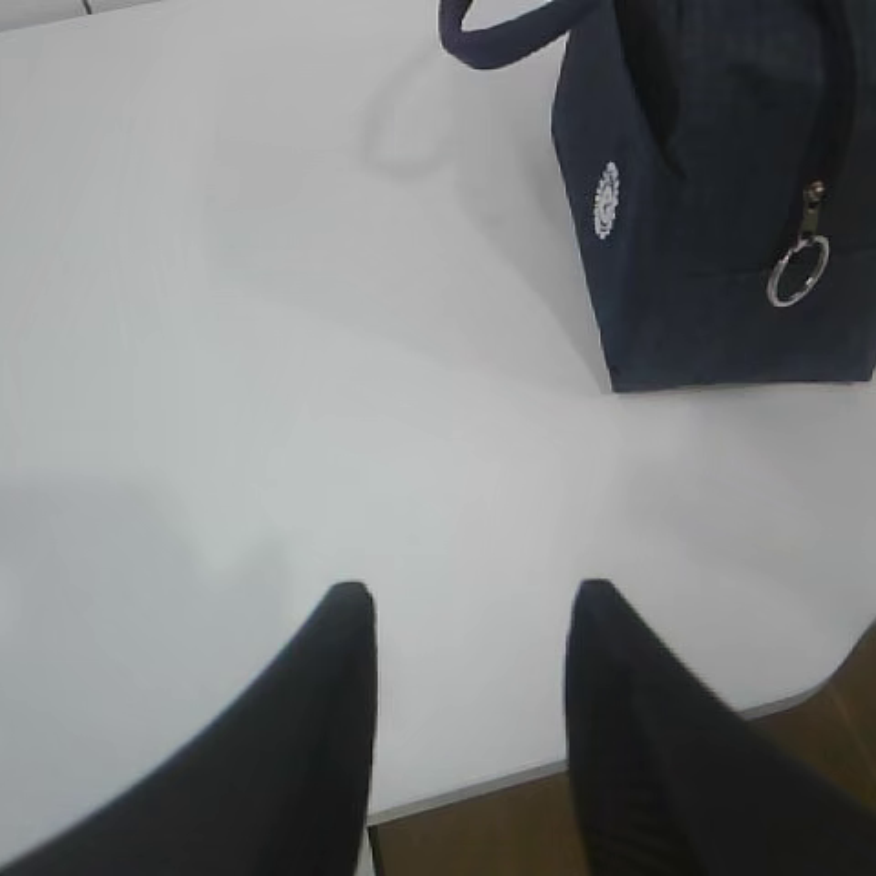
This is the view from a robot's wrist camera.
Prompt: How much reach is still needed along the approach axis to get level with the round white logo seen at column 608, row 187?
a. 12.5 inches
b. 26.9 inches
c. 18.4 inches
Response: a.

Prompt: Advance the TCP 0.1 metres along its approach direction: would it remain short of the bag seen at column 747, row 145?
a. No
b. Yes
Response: b.

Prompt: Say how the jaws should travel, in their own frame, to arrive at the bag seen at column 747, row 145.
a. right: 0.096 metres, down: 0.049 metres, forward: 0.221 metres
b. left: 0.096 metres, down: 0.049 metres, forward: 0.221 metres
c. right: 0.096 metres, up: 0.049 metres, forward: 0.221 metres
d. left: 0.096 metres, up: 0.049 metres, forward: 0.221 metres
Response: c.

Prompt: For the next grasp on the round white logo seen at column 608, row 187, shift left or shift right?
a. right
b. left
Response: a.

